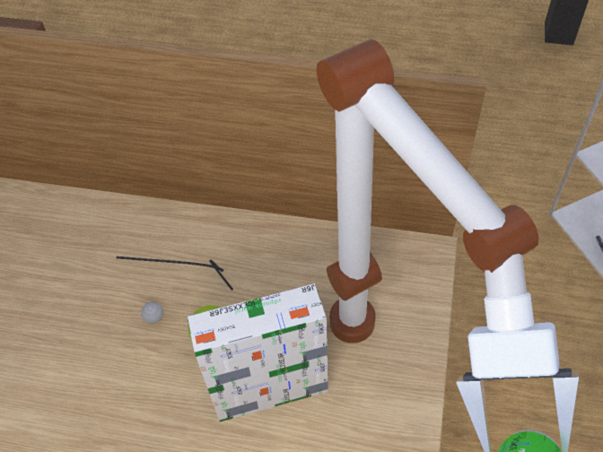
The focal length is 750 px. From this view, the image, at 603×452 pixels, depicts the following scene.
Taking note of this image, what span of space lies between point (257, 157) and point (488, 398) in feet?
3.217

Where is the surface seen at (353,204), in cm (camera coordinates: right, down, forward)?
(7.2, -2.9, 104.1)

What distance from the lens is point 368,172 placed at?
99.7 cm

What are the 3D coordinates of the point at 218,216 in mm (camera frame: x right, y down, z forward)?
(-168, -19, 1524)

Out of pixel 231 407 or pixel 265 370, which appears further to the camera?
pixel 231 407

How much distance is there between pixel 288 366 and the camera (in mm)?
1173

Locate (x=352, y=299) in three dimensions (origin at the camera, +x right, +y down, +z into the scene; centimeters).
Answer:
(8.5, 12.2, 125.0)

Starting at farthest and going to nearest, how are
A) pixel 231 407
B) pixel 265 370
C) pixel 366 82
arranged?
pixel 231 407, pixel 265 370, pixel 366 82

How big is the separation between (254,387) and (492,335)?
439 mm

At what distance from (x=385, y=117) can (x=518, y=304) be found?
28.0cm

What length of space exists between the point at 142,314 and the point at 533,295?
1343mm

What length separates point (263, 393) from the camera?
123.0 centimetres

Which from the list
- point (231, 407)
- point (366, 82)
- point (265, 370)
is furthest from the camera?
point (231, 407)

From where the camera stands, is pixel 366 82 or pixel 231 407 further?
pixel 231 407

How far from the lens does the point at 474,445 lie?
2.018 metres

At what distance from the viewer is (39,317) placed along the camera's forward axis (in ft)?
4.622

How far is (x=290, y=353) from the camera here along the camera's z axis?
1138 mm

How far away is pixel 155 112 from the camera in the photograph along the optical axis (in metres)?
1.623

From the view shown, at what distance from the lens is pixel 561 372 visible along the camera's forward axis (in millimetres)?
907

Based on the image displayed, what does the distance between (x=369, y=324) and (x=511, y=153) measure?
1.458 meters

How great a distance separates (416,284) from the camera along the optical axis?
1416 mm

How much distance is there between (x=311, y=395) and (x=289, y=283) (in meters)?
0.230
